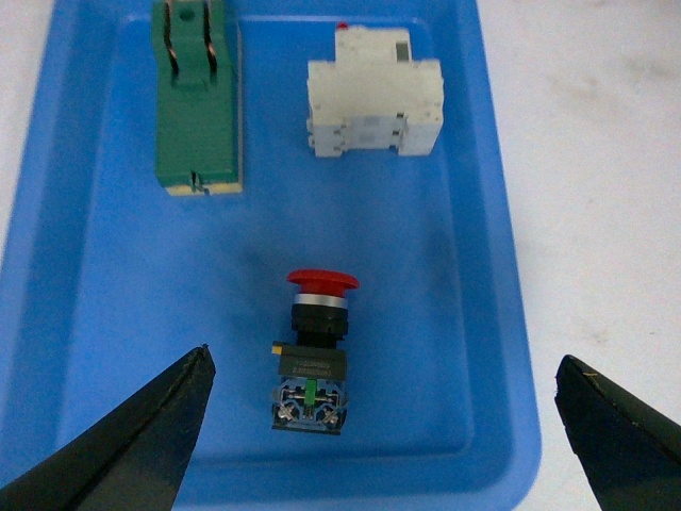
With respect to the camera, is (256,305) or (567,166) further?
(567,166)

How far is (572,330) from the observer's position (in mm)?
246

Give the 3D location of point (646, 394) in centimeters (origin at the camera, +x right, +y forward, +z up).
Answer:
(17.3, 23.8, -7.5)

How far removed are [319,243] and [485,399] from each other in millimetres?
123

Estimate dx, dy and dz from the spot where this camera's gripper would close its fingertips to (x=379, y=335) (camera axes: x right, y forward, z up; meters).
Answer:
(0.013, 0.135, -0.020)

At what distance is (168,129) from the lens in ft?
0.769

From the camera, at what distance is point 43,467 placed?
0.208 feet

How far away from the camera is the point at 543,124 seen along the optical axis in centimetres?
28.4

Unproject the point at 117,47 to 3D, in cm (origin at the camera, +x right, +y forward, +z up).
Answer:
(-14.8, 28.0, 14.3)

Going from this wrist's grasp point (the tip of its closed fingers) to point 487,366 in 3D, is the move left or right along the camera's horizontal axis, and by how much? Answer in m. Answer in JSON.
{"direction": "right", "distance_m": 0.067}

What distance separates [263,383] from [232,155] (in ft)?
0.409

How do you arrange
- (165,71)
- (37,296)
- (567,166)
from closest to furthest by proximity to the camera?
1. (37,296)
2. (165,71)
3. (567,166)

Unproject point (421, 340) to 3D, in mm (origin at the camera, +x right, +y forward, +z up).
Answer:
(46, 237, -44)

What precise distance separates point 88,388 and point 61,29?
0.683 feet

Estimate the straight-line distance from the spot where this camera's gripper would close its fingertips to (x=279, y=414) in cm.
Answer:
11.2

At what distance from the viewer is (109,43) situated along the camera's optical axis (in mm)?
275

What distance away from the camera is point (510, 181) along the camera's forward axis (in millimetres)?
271

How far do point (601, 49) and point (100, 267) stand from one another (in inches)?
14.42

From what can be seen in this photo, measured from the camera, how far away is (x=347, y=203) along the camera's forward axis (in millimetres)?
258

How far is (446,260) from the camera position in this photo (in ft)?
0.821

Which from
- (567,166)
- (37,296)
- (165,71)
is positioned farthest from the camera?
(567,166)

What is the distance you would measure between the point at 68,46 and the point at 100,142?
5.5cm

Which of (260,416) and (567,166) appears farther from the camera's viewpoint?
(567,166)

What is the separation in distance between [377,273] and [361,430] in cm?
8.6

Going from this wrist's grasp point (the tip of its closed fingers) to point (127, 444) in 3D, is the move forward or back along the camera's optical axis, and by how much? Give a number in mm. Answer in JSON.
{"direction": "back", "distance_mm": 33}

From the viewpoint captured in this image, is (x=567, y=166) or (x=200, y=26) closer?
(x=200, y=26)

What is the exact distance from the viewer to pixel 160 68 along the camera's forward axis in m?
0.241
